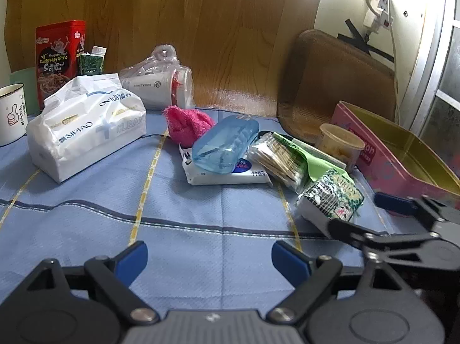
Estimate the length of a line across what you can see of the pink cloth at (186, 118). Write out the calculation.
True span ≈ 5.3 cm
Opposite edges: (169, 136), (197, 109)
Span in pixels = √((197 - 169)² + (136 - 109)²) = 39 px
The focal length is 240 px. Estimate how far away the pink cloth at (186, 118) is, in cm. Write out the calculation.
Depth = focal length · true span / span in pixels = 240 · 5.3 / 39 = 32.6 cm
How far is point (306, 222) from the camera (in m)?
0.24
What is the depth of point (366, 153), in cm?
35.0
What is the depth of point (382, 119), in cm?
47.8
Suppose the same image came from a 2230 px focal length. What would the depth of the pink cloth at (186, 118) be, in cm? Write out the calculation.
Depth = focal length · true span / span in pixels = 2230 · 5.3 / 39 = 303.1 cm
